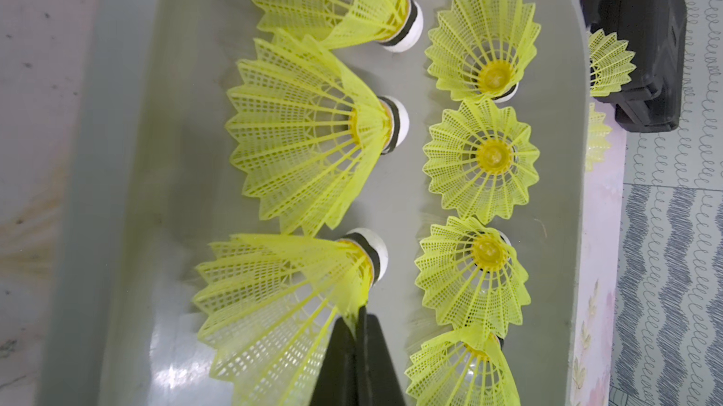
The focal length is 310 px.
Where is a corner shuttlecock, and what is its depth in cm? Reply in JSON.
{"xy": [481, 152], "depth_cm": 20.7}
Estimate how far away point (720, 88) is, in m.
0.51
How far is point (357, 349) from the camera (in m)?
0.08
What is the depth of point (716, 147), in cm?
50.7
